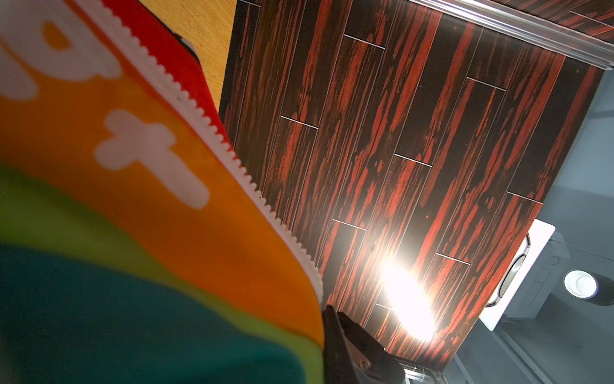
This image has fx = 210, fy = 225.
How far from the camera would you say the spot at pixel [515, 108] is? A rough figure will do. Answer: Estimated at 23 inches.
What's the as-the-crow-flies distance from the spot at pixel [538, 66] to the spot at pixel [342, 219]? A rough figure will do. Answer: Around 25 inches.
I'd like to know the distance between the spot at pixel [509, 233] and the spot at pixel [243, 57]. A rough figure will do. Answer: Looks like 35 inches.
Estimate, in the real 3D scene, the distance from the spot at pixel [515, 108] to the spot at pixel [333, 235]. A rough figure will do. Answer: Best guess: 23 inches.
